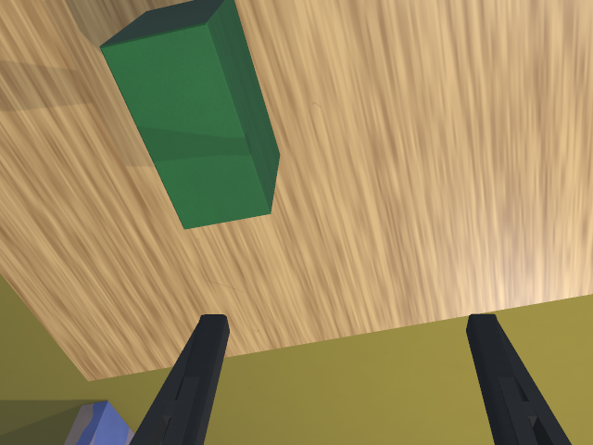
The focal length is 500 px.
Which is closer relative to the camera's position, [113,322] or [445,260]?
[445,260]

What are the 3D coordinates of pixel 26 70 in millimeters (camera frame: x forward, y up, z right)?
(249, 73, -129)

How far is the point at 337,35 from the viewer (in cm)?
23.1

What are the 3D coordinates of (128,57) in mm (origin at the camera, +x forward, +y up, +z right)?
(184, 59, -60)

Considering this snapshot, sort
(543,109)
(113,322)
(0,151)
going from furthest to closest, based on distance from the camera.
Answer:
(113,322) > (0,151) > (543,109)

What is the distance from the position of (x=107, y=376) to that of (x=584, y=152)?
1.160 ft

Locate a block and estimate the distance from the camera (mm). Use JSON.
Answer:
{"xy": [198, 109], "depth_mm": 194}

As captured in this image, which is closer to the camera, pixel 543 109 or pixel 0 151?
pixel 543 109

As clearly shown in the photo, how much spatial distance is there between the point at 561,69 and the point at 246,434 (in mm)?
1472

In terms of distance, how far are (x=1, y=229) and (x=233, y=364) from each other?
107.7cm

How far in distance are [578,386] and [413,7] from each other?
1.423 meters

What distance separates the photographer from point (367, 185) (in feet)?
0.905

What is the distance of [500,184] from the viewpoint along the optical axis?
10.66 inches

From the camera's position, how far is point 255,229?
0.297 m

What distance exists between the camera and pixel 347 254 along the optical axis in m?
0.304

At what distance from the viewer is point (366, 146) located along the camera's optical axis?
26.2 cm

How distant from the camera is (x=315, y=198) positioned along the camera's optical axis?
0.282m

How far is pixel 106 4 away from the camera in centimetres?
22.9
